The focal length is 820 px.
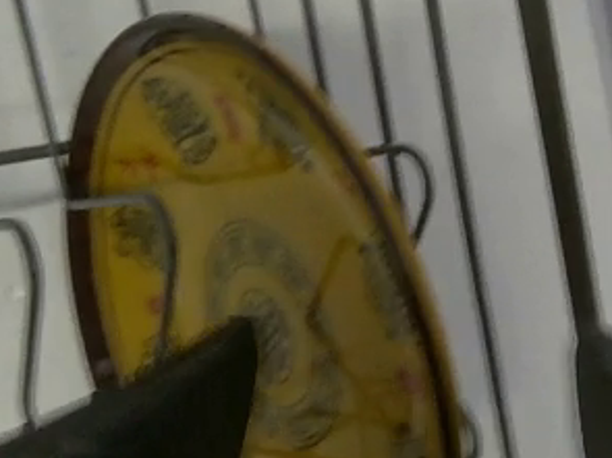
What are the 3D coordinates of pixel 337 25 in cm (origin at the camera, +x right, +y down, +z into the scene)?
(1.1, -6.8, 27.4)

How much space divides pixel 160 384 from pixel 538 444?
8.95 inches

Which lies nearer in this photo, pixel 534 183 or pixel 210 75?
pixel 210 75

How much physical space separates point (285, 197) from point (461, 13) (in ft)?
0.469

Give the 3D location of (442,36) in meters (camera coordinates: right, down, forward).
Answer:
(0.049, -0.068, 0.285)

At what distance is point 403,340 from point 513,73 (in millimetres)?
178

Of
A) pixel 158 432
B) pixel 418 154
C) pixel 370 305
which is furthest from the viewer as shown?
pixel 418 154

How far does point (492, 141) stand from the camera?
29.2 centimetres

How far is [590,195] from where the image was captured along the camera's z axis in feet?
1.008

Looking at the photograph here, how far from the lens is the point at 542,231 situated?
11.81 inches

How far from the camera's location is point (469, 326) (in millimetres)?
292

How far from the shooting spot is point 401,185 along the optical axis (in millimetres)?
283

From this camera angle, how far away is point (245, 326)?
14.1cm

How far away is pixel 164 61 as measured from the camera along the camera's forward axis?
19.3cm

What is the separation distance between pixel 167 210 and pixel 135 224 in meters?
0.015

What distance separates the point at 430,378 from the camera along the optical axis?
0.137m

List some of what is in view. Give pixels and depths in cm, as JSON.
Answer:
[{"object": "yellow patterned plate", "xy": [281, 262], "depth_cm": 18.6}]

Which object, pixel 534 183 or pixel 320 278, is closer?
pixel 320 278
